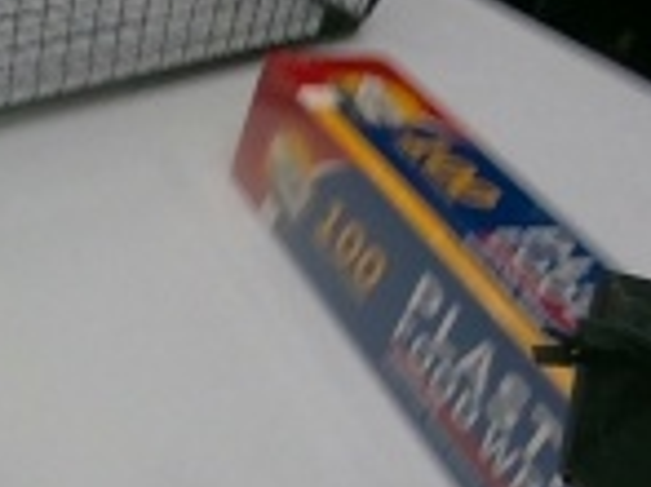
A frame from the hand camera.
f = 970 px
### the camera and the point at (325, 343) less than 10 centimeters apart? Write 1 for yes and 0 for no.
0

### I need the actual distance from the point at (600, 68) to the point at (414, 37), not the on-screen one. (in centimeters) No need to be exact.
roughly 10 centimeters

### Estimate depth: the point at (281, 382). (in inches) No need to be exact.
It's 12 inches away.

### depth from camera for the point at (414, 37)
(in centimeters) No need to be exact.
Its depth is about 53 centimeters.

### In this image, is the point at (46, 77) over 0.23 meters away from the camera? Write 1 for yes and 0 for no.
1

